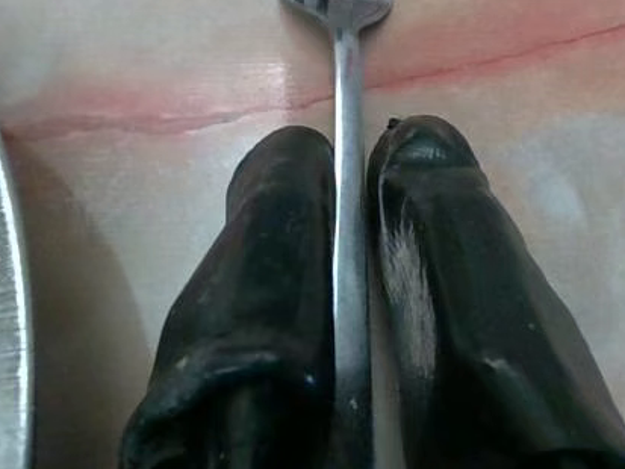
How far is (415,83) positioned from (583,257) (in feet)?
0.140

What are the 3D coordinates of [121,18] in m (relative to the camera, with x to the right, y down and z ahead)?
(-0.036, -0.040, 0.115)

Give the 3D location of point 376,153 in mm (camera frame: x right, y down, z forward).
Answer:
(11, -14, 109)

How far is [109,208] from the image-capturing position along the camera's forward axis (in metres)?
0.099

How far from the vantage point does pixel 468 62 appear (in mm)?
115

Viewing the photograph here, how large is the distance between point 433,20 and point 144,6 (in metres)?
0.056

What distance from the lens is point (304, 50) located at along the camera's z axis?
0.113m

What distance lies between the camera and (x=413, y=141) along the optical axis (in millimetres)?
92

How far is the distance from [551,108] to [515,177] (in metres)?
0.019

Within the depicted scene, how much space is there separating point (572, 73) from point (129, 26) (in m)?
0.085

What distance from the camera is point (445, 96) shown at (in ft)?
0.368

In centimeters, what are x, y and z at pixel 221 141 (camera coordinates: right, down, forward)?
(-1.6, -1.6, 10.8)

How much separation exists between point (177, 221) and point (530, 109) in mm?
67

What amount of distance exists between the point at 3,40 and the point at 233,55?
0.040 m

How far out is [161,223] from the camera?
0.321 feet

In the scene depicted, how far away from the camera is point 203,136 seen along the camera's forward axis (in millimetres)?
108

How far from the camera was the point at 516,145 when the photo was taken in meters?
0.108

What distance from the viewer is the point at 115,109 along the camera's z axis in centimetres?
10.7
